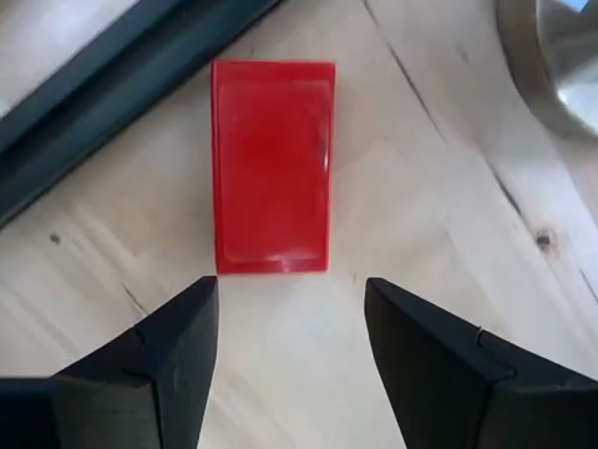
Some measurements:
Q1. What's the overall length of the flat red block at x=274, y=165? Measure in millimetres.
A1. Around 63 mm, longest side.

Q2. Give an estimate of the distance between the metal disc at x=586, y=62 and the black frame rail at x=37, y=149. Measure in millimetres.
A2. Roughly 159 mm.

Q3. Teleop here, how wide is the flat red block at x=274, y=165 so I can set the jaws? Measure in millimetres.
A3. It measures about 35 mm.

